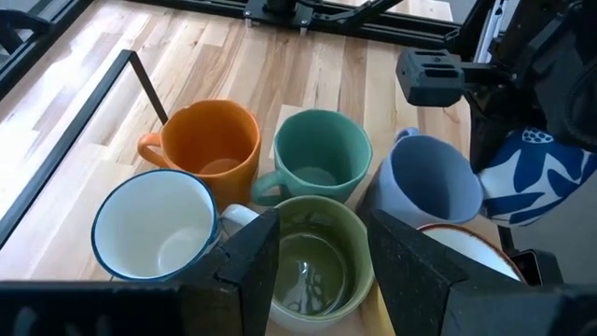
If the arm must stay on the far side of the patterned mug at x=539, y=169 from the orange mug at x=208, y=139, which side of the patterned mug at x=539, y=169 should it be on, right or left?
Right.
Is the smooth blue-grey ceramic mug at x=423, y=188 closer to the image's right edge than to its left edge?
Yes.
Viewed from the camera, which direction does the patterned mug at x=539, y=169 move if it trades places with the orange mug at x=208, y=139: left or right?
Left.
